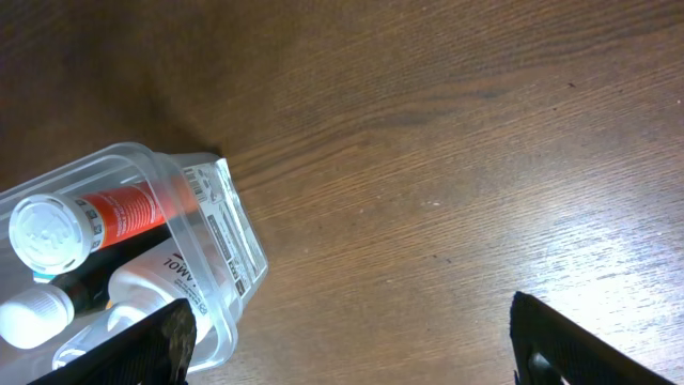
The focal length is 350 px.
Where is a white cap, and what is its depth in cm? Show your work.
Pixel: (36, 314)
Edge pixels: (21, 293), (48, 339)
Size in the image = √((48 - 21)² + (339 - 293)²) = 53 px
Real size ≈ 2.9 cm
Depth = focal length × real size / size in the image = 350 × 2.9 / 53 = 19.2 cm
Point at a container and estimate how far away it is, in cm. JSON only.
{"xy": [205, 217], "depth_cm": 20.7}
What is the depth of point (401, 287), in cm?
27.5
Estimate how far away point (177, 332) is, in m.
0.08
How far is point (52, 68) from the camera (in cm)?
28.2
